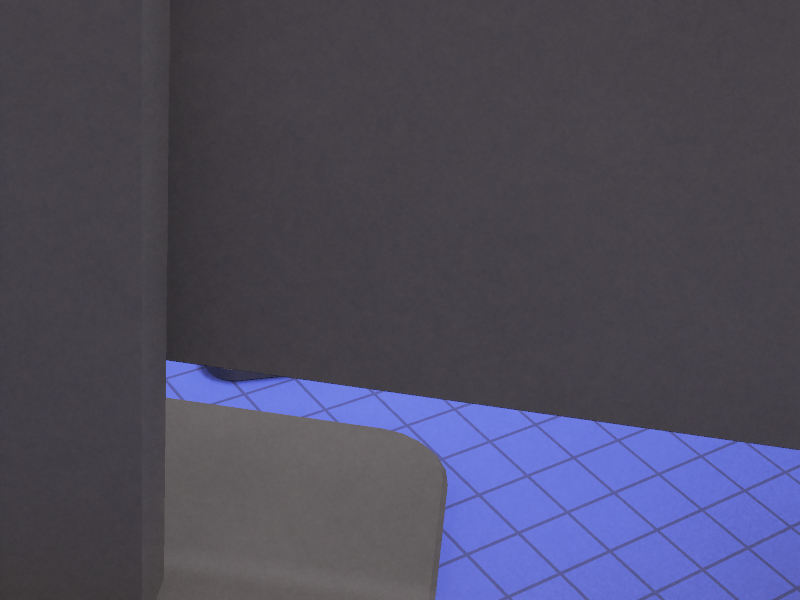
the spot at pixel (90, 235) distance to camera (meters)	0.318
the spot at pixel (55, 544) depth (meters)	0.372
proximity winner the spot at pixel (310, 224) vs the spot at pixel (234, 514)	spot at pixel (310, 224)
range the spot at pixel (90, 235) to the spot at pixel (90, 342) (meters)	0.031
